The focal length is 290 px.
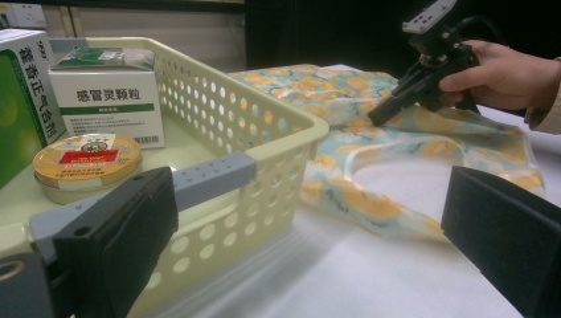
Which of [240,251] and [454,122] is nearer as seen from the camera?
[240,251]

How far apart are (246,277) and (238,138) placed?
0.377ft

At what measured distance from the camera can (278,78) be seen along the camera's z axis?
1.713ft

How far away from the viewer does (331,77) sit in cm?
56.3

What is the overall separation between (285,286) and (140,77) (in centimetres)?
20.3

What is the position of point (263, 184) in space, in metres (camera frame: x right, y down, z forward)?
(-0.009, 0.014, 0.160)

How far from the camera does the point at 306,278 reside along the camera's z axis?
0.18 metres

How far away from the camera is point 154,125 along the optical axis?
26.7 centimetres

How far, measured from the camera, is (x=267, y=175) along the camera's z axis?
157 millimetres

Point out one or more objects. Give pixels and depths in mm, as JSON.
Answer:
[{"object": "tin", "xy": [86, 162], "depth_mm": 212}, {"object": "white box", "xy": [106, 100], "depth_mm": 242}, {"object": "cream perforated basket", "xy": [291, 125], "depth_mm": 193}]

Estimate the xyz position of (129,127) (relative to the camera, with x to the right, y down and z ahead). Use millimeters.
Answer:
(-138, -29, 260)

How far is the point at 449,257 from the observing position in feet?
0.67

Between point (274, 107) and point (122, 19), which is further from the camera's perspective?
point (122, 19)

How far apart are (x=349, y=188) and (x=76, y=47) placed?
30.2 cm

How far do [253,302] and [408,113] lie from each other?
0.32m

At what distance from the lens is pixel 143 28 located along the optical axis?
1.38 metres

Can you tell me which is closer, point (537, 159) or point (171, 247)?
point (171, 247)

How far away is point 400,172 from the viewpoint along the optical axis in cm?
29.4
